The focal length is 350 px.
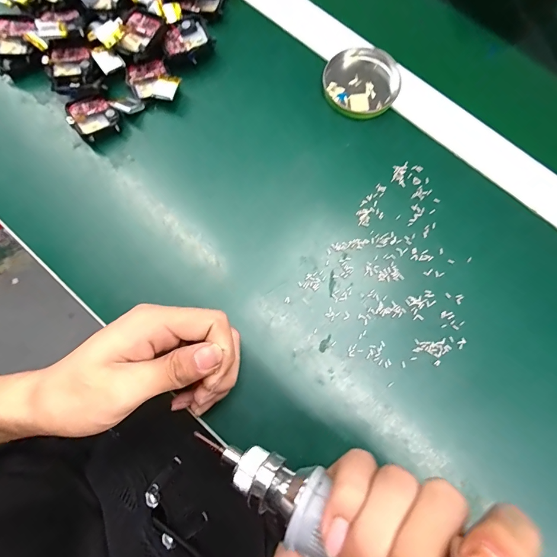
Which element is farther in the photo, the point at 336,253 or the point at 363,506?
the point at 336,253

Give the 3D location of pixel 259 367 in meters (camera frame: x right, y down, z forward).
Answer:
(-0.014, 0.066, 0.261)

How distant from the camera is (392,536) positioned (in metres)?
0.128

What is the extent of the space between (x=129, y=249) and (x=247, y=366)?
132 mm

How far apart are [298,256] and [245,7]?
0.810 feet

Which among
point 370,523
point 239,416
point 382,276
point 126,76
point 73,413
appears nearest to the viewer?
point 370,523

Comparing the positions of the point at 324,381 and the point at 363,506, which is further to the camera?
the point at 324,381

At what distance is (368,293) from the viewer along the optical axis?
27.3 cm

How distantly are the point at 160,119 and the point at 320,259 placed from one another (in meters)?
0.190

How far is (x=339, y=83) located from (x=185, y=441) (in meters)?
0.350

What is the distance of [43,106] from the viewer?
0.311m

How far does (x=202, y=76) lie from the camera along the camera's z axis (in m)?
0.318

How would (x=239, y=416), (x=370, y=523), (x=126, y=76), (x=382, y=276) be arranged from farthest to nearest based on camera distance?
(x=126, y=76) → (x=382, y=276) → (x=239, y=416) → (x=370, y=523)

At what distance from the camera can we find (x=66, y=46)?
0.297m

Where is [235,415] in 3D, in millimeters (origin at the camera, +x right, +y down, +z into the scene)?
(-31, 97, 251)

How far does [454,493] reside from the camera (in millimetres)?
138

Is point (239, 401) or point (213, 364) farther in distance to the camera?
point (239, 401)

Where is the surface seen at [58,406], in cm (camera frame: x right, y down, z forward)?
(-11.6, 6.7, 18.5)

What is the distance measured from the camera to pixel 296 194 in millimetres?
296

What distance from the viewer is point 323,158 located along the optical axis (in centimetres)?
30.2

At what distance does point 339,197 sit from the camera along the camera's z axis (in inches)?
11.50

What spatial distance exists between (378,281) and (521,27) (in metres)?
0.655

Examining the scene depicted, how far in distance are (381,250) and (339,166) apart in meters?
0.082
